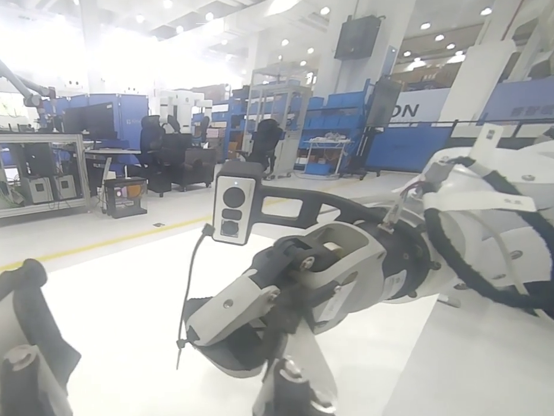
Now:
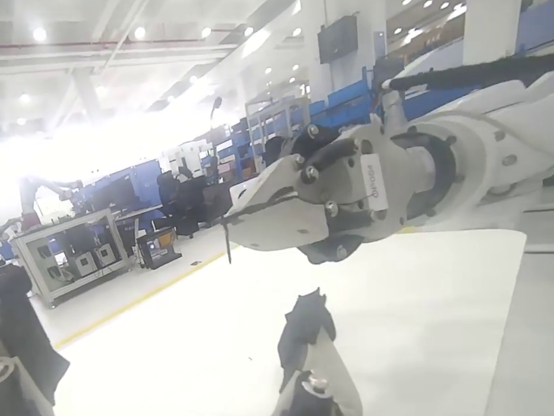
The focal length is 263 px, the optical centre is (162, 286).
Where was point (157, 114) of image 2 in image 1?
[160, 42]
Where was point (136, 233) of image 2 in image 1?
[105, 173]
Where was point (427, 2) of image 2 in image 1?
[439, 36]
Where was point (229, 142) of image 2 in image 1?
[225, 107]
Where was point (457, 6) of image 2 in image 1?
[459, 52]
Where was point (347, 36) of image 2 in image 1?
[366, 39]
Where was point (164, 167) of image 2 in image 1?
[152, 109]
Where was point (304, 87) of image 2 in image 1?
[311, 75]
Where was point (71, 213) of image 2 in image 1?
[35, 124]
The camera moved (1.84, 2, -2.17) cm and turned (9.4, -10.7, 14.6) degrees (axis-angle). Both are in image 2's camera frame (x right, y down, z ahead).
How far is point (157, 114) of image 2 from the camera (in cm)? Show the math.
In image 1: (160, 42)
Lens distortion: small
Corrected for the turn = (160, 42) rotated by (-9.4, 10.7, -14.6) degrees = (157, 114)
Disparity in x = 157 - 157 = 0 px, too small to triangulate
Estimated depth ≈ 686.1 cm
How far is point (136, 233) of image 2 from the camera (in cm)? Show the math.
In image 1: (105, 173)
Lens distortion: small
Corrected for the turn = (105, 173) rotated by (-9.4, 10.7, -14.6) degrees = (137, 234)
Disparity in x = 137 - 136 = 1 px, too small to triangulate
Estimated depth ≈ 353.9 cm
